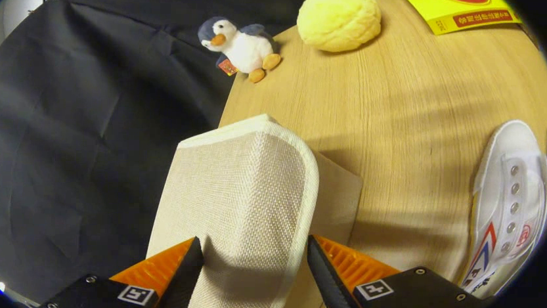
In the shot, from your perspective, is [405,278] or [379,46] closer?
[405,278]

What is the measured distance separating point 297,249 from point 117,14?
1.123 meters

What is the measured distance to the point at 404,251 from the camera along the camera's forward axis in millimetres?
191

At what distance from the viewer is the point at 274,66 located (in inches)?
20.11

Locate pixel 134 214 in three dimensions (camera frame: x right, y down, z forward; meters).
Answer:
(-0.550, 0.282, 0.702)

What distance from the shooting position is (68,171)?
543 mm

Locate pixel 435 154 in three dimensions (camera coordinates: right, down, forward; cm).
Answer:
(19.9, 0.0, 20.8)

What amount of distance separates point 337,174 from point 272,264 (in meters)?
0.125

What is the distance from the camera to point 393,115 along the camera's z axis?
10.54 inches

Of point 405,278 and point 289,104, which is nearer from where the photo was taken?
point 405,278

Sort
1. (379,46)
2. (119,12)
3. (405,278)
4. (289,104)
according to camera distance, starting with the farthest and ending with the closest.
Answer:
(119,12) > (289,104) > (379,46) > (405,278)

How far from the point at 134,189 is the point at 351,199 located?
801 millimetres

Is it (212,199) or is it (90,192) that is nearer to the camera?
(212,199)

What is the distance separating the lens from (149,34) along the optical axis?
2.239 ft

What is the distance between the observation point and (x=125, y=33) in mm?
626

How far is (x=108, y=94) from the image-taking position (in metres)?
0.656

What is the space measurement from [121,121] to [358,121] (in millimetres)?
831

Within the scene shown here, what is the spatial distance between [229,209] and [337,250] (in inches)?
3.03

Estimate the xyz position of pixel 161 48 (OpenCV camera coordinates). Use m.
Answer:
(-0.475, -0.531, 0.741)

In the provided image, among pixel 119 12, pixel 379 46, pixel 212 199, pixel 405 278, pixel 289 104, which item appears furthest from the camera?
pixel 119 12

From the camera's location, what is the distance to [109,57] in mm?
638

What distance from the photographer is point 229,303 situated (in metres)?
0.107

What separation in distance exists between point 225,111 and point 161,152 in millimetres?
374
